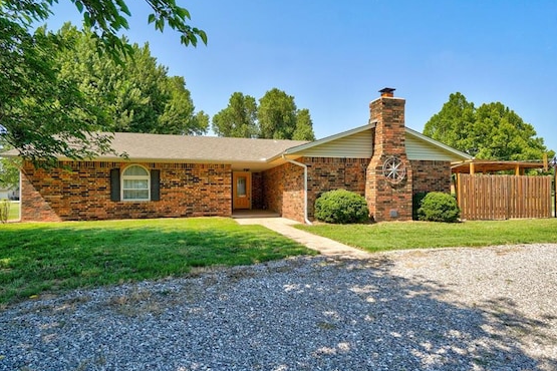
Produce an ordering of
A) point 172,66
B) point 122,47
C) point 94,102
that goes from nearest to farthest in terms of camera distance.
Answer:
point 122,47 → point 94,102 → point 172,66

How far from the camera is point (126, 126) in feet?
76.2

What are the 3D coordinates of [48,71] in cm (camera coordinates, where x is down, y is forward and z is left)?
(-163, 481, 329)

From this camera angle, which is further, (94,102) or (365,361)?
(94,102)

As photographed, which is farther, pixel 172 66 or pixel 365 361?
pixel 172 66

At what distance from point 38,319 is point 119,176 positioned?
35.2 ft

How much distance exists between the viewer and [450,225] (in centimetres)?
1105

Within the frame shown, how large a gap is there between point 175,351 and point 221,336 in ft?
1.39

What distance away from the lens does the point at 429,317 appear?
333 centimetres

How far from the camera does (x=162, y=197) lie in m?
13.5

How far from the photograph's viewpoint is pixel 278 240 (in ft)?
26.4

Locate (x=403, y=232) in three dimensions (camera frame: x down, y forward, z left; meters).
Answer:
(1.33, 9.30, -3.57)

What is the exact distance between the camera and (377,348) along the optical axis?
8.74 feet

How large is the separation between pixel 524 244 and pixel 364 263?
449 centimetres

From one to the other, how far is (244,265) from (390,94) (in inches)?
373

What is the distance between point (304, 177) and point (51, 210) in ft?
31.5

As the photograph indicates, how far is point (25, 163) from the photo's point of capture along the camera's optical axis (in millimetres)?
12397

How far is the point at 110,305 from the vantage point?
363 cm

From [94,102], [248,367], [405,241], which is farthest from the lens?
[405,241]

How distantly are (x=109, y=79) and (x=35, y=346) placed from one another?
2359cm

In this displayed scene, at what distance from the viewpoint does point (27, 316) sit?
10.9 feet

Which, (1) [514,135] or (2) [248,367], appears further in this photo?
(1) [514,135]

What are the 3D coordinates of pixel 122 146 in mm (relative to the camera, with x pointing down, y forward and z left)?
(-1613, 13988, 6533)
